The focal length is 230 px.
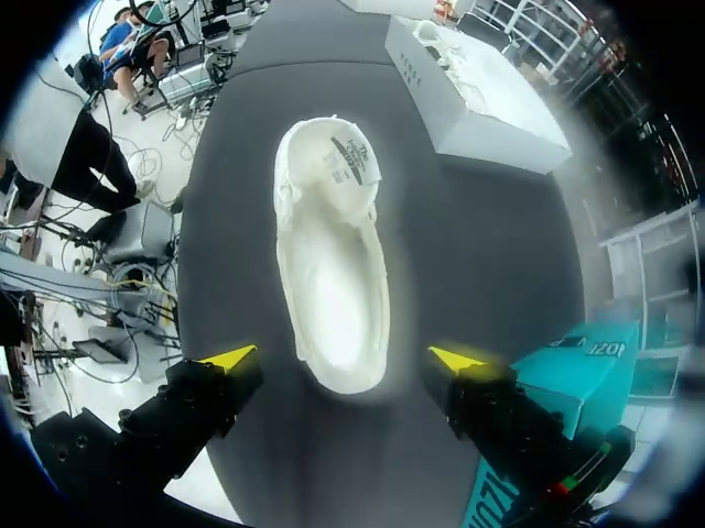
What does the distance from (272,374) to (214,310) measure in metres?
0.099

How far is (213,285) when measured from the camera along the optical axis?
242mm

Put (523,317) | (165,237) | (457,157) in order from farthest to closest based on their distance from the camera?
(165,237)
(457,157)
(523,317)

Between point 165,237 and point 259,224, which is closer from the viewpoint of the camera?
point 259,224

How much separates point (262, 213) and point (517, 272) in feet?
1.183

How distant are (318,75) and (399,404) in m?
0.535

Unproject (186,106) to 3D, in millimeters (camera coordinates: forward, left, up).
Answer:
(1138, 1203, 1209)

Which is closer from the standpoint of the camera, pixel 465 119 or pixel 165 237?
pixel 465 119

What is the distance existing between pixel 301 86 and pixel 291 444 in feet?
1.770

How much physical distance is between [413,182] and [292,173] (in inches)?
7.68

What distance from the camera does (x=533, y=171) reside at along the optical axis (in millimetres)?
321

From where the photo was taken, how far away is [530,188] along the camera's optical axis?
12.25 inches

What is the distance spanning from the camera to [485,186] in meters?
0.297

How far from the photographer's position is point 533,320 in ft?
0.870

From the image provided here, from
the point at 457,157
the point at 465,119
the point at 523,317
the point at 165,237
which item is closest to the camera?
the point at 465,119

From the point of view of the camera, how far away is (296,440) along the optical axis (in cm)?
21.5

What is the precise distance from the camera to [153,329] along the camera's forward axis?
0.716 m

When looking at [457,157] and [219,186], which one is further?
[457,157]

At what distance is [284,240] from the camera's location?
0.521 feet

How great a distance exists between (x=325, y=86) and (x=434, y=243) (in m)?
0.323

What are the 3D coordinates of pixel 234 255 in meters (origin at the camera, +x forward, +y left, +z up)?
(0.250, 0.130, 0.011)

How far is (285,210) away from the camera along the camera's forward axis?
15.7cm

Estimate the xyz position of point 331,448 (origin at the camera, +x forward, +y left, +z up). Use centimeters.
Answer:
(21.6, 1.7, -22.0)
